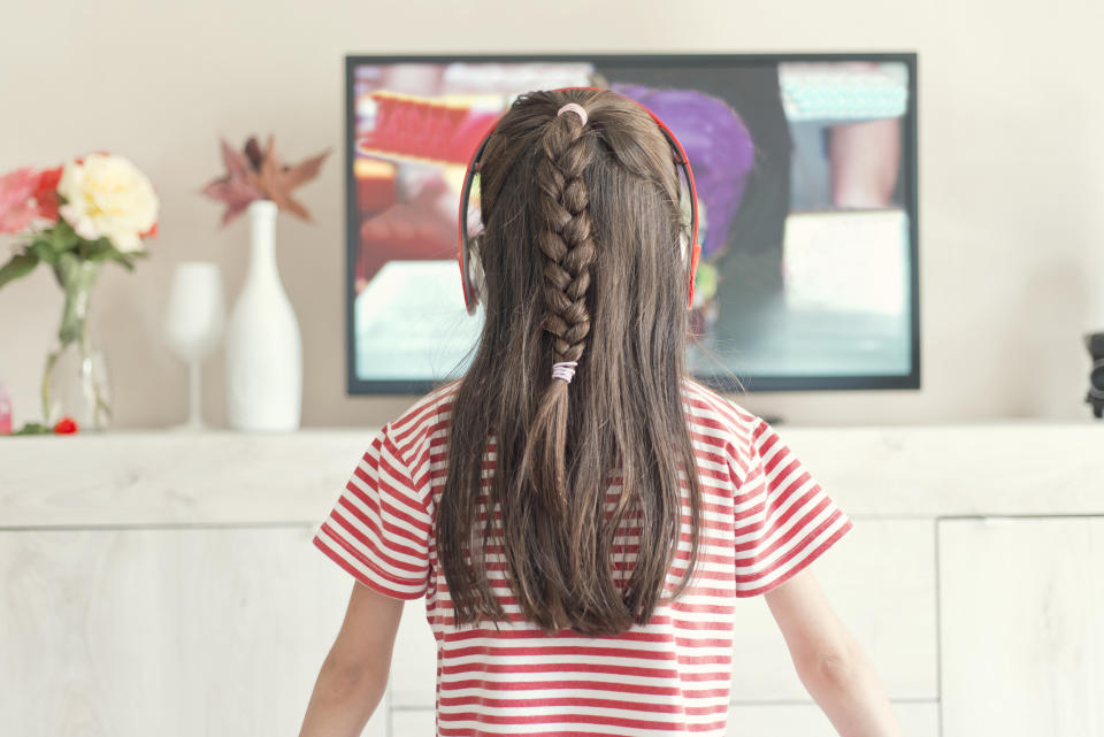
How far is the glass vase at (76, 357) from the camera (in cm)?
181.7
